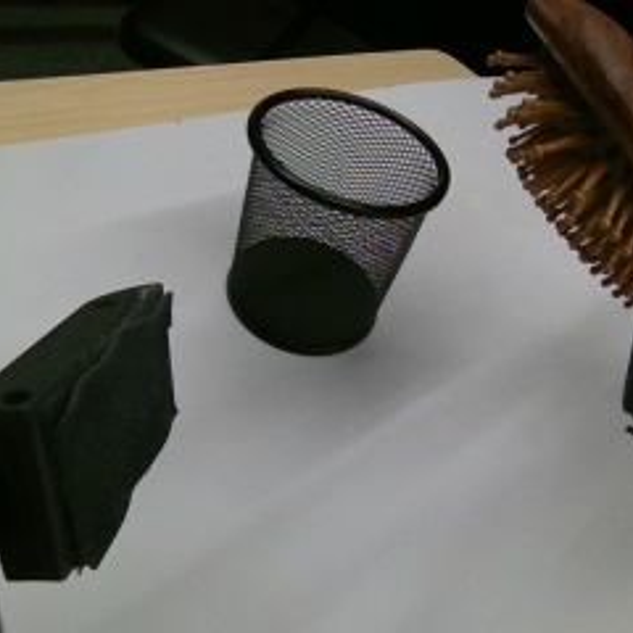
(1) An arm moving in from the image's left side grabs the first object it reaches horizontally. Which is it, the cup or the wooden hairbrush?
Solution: the cup
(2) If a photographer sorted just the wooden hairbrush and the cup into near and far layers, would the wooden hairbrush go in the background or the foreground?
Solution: the foreground
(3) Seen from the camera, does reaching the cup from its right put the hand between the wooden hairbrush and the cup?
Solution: yes
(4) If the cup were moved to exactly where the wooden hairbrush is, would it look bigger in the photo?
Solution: yes
